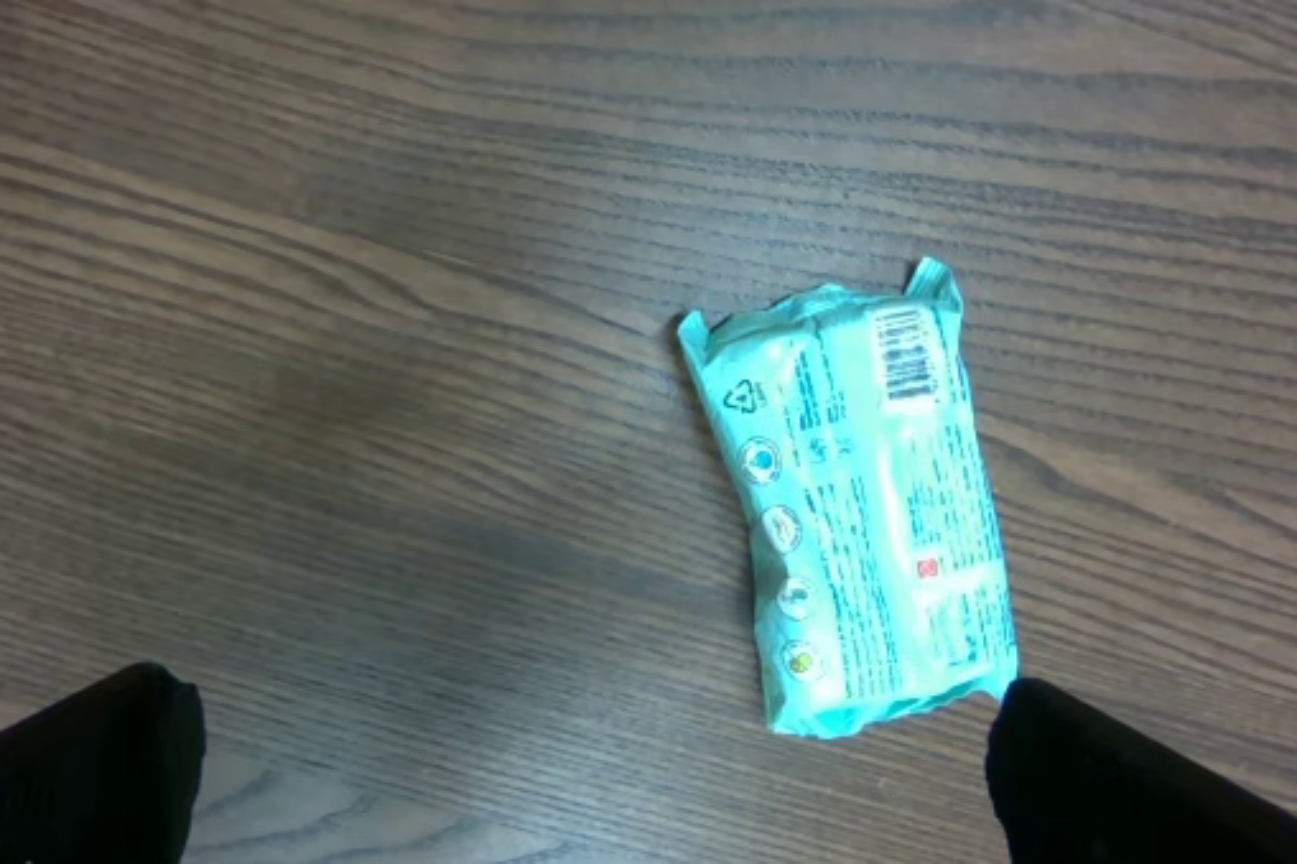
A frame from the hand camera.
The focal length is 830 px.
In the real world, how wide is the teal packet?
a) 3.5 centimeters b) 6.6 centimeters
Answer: b
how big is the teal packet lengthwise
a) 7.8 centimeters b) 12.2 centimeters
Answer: b
